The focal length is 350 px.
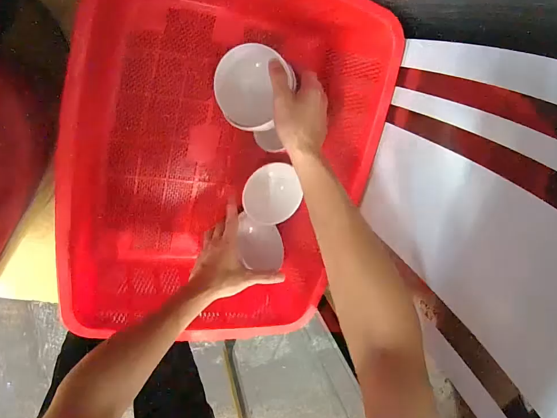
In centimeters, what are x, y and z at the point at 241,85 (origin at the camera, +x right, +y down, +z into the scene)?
(-5.3, -18.8, 51.0)

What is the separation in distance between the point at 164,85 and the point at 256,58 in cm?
14.7

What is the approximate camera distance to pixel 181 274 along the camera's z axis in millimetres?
606

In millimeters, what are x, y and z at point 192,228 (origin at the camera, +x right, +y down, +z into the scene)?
(-151, 34, 608)

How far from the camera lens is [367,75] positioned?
48.0 centimetres

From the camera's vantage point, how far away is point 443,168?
0.39m

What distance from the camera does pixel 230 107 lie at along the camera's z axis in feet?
1.69

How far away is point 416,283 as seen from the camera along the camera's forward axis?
410 millimetres

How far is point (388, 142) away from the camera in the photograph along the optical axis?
0.50m

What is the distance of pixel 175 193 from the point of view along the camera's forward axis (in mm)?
572

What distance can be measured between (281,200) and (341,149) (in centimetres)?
16.5

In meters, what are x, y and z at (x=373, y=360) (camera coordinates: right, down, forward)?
(0.095, 0.143, 0.306)

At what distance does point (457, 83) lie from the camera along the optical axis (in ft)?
1.23

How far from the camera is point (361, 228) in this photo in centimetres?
36.8

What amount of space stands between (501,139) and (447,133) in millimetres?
88

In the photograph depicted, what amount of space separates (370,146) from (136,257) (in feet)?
1.40
